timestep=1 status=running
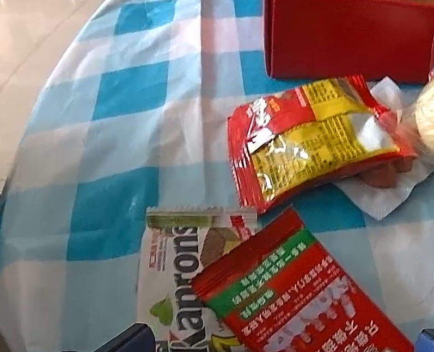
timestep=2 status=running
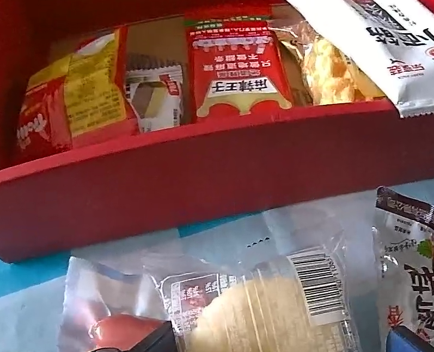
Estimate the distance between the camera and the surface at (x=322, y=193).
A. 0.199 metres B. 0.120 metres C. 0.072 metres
A. 0.199 metres
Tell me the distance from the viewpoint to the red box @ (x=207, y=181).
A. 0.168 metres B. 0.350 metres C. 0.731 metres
A. 0.168 metres
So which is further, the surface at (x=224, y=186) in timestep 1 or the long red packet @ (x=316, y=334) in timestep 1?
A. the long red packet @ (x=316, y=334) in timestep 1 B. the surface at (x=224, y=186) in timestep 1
B. the surface at (x=224, y=186) in timestep 1
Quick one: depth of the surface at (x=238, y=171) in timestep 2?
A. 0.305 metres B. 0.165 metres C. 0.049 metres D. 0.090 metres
B. 0.165 metres
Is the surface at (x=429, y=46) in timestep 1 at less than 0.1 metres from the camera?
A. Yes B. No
B. No
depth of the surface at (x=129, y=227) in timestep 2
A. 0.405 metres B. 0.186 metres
B. 0.186 metres
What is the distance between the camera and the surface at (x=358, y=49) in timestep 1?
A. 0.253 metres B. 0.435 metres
A. 0.253 metres
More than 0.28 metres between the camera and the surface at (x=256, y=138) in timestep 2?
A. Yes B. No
B. No
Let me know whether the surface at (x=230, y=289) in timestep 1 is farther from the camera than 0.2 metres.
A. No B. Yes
A. No
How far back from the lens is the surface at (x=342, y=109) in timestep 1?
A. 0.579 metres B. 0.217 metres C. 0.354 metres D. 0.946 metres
B. 0.217 metres
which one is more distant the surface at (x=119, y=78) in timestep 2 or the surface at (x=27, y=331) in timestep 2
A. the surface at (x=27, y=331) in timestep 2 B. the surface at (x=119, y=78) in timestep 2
B. the surface at (x=119, y=78) in timestep 2
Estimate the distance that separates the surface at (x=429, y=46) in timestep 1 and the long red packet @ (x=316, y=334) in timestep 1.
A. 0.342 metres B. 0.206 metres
B. 0.206 metres
